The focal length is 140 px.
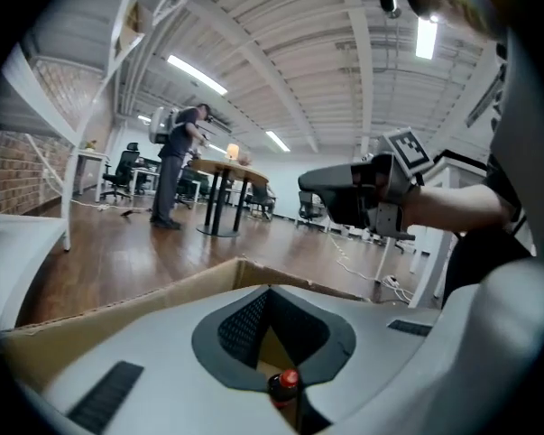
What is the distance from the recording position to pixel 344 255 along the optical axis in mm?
1591

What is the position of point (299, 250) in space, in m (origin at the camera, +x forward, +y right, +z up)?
(1.513, 0.317, -0.375)

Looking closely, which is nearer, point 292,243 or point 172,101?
point 292,243

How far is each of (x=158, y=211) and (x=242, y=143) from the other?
4.555 m

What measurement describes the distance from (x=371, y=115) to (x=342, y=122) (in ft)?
2.882

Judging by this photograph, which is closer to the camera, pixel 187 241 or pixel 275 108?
pixel 187 241

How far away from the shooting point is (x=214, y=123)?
340.2cm

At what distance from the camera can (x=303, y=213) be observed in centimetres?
351.0

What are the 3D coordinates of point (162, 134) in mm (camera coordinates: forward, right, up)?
(1054, -1141, 857)

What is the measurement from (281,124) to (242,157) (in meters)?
2.874

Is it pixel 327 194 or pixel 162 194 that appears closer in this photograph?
pixel 327 194

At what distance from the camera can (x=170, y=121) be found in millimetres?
1050

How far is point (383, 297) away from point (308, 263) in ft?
2.112

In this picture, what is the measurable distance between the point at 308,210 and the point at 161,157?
3161 millimetres

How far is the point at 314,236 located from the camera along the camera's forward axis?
2.617 metres

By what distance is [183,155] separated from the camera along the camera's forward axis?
3.958ft

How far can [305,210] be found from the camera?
11.433 feet

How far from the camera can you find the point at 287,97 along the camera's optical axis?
2188 millimetres

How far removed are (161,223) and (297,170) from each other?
4216 mm

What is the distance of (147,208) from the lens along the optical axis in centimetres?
173.3

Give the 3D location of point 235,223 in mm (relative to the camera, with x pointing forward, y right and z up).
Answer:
(1751, -485, -78)

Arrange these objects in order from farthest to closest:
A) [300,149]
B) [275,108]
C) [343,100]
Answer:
[300,149]
[275,108]
[343,100]

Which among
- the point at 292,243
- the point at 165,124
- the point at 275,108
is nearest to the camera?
the point at 165,124
